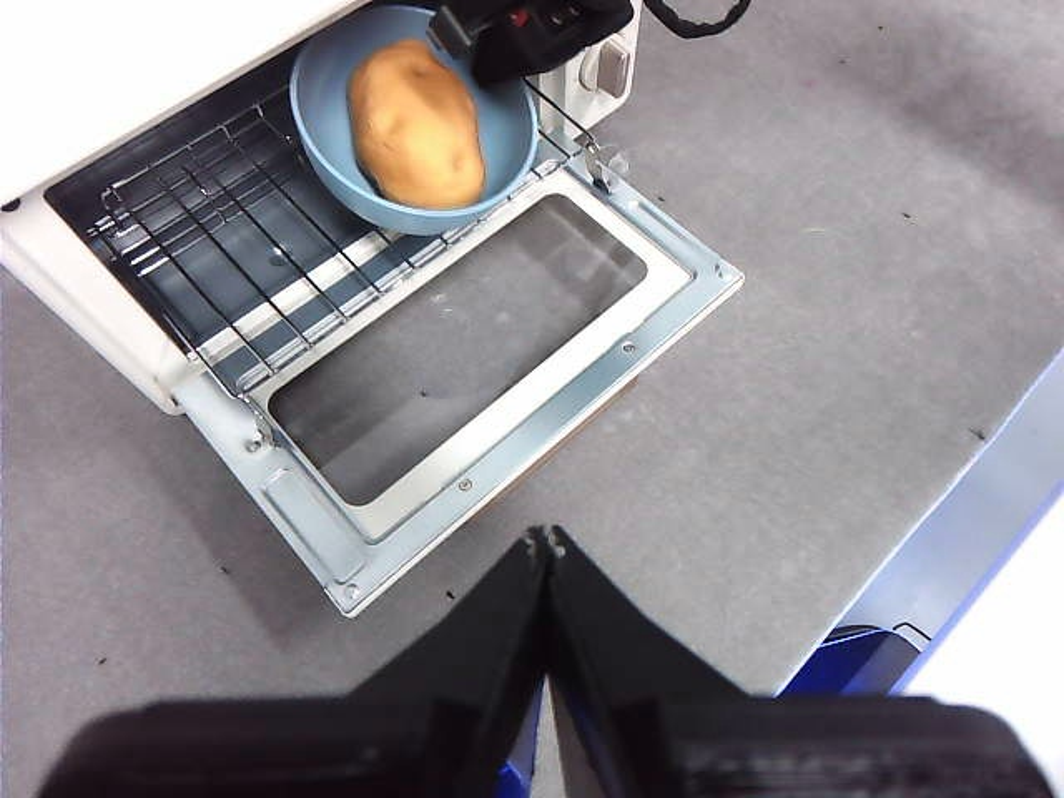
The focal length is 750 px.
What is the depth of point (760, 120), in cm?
55.5
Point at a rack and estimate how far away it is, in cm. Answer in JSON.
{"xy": [216, 226], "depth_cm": 48.6}
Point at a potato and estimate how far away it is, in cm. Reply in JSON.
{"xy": [416, 125], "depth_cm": 38.9}
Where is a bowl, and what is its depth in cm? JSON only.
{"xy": [330, 120], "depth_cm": 41.6}
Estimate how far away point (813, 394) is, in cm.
45.8
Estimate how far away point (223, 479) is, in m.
0.441
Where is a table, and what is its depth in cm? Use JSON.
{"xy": [800, 251], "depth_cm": 50.4}
